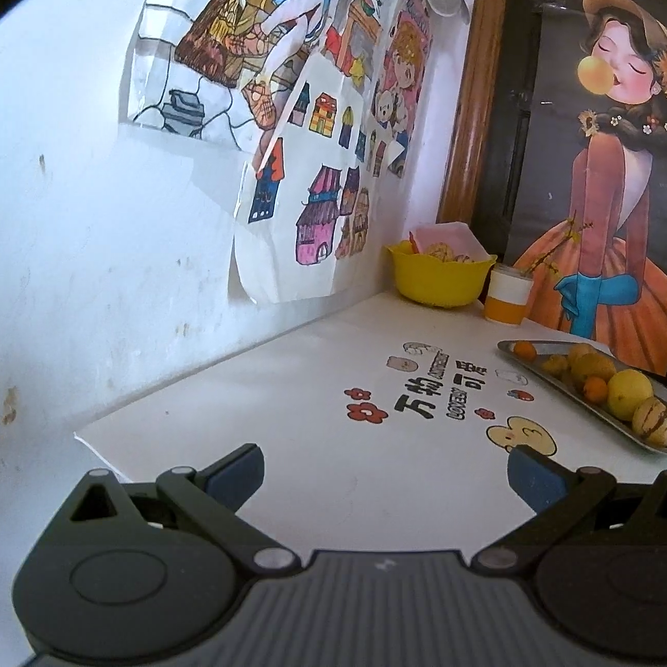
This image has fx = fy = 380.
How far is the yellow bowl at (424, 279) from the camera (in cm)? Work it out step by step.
True size ≈ 16.8 cm
Edge pixels: (394, 268), (483, 284)
Apparent size = √((483 − 394)² + (284 − 268)²) = 90 px
Distance from the camera = focal length × true size ÷ apparent size = 380 × 16.8 ÷ 90 = 70.9 cm
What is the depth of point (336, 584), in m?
0.052
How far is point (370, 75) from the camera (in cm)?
41.2
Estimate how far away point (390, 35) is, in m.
0.424
